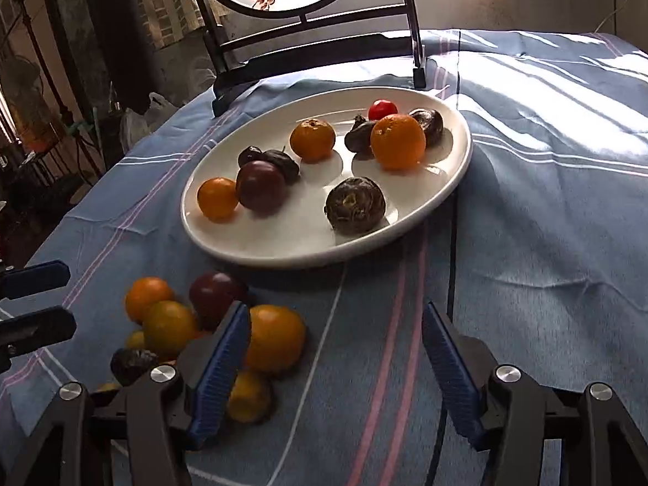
Is the orange at [398, 142] too wide to go between the gripper's fingers at their full opening of 20 mm?
A) Yes
B) No
A) Yes
For a robot that picked up the wrinkled dark fruit at [355, 205], which way would it carry it to reach the dark wrinkly fruit at [129, 364], left or right in the frame?
A) left
B) right
A) left
In the wrist camera image, does the orange at [398, 142] need to be moved right or left to be at the dark wrinkly fruit at [129, 364]?
A) right
B) left
B) left
Is the dark wrinkly fruit at [129, 364] to the right of the white plate at [297, 237] or to the left of it, in the image?
A) left
B) right
A) left
